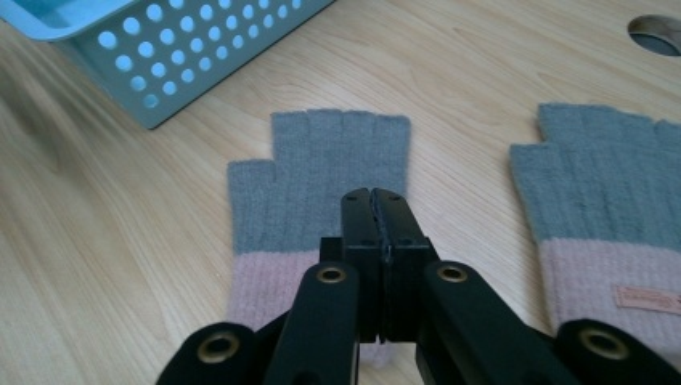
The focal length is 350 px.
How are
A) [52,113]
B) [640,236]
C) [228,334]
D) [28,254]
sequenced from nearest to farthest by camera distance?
[228,334] < [640,236] < [28,254] < [52,113]

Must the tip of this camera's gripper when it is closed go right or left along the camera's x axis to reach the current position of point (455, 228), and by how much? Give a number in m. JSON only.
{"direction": "right", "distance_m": 0.057}

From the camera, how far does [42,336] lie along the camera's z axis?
0.180 m

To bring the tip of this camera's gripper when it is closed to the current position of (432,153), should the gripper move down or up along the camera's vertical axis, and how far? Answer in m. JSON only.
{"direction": "up", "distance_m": 0.032}

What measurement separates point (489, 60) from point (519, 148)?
9.3 centimetres

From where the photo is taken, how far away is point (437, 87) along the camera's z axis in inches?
10.00

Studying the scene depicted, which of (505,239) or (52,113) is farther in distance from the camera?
(52,113)

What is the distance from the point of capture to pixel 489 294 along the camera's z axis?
63 millimetres

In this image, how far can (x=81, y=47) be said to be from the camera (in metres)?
0.177

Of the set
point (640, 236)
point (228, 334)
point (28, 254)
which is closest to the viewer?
point (228, 334)

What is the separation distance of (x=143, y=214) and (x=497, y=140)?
0.228 meters

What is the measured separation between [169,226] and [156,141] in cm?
6.9

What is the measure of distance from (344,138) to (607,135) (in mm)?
162

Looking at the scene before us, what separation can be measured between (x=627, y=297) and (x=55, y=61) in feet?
1.367

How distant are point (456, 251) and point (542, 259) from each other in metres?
0.042

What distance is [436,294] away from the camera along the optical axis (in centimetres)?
6.4

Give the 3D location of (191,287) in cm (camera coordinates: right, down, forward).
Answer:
(-8.0, 5.2, 18.8)

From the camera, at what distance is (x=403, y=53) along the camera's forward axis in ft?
0.895

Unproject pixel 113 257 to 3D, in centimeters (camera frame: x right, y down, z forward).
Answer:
(-13.0, 3.8, 19.9)

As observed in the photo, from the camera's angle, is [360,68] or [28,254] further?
[360,68]

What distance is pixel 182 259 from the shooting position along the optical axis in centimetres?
19.7

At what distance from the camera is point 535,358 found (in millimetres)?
49

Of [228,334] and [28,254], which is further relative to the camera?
[28,254]

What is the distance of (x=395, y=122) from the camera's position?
23.2 cm

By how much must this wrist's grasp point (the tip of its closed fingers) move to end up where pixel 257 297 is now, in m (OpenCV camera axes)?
(-0.052, 0.049, 0.070)

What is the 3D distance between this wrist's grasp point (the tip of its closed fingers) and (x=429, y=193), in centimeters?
10.9

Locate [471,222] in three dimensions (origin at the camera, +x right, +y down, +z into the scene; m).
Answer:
(0.076, 0.017, 0.201)
